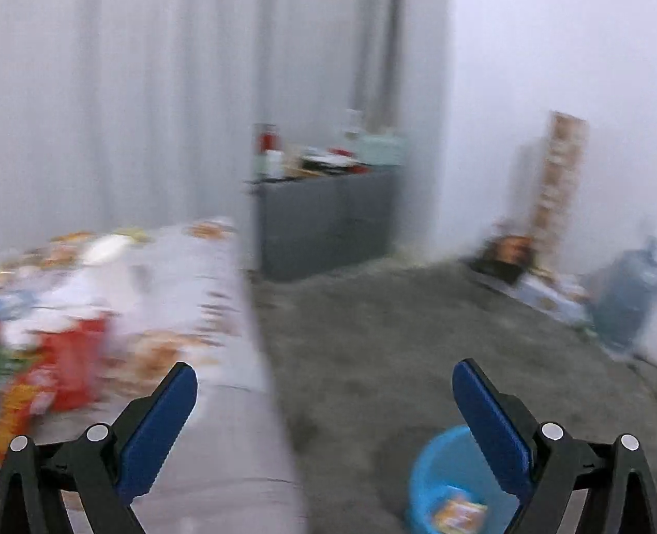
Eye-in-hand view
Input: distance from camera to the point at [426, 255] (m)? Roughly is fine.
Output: 1.40 m
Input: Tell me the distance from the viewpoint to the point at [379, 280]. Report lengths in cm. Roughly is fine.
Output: 131 cm
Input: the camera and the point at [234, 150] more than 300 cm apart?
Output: No
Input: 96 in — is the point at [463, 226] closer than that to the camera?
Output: Yes
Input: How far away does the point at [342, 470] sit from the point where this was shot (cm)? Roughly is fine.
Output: 63 cm
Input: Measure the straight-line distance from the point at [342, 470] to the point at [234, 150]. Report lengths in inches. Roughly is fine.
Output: 42 in
